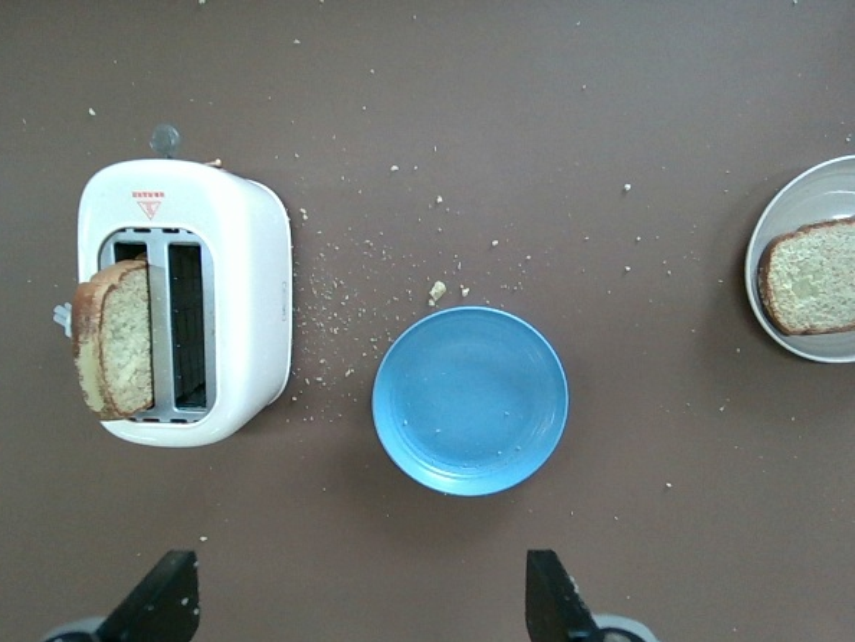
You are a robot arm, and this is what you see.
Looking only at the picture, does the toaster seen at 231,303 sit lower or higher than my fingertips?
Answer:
Higher.
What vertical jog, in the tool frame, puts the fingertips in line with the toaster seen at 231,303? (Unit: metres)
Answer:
0.076 m up.
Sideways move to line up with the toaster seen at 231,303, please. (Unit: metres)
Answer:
0.116 m left.
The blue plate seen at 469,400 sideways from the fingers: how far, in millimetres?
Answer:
83 mm right.
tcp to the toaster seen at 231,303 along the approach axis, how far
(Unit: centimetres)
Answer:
26.0 cm.
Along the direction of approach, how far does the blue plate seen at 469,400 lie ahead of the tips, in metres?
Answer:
0.420 m.
